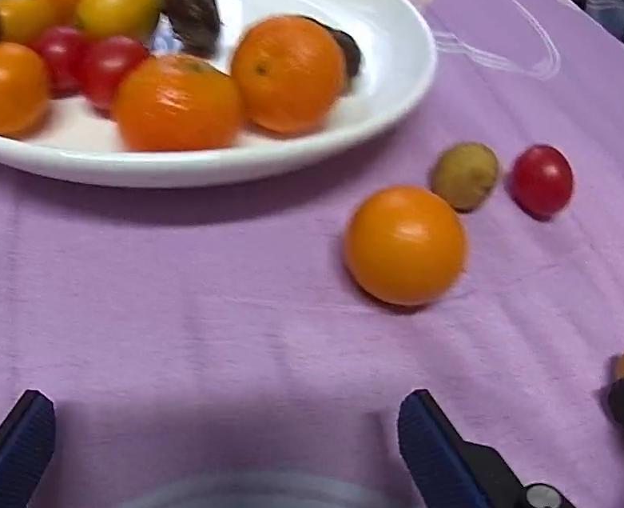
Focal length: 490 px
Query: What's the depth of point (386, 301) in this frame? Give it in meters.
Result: 0.153 meters
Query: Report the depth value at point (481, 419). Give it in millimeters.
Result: 143 millimeters
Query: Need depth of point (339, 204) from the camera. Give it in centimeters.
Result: 18.3 centimeters
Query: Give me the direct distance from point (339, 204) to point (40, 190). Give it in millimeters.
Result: 110 millimeters
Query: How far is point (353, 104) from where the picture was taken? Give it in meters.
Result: 0.209 meters
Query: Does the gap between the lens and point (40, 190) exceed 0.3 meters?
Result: no
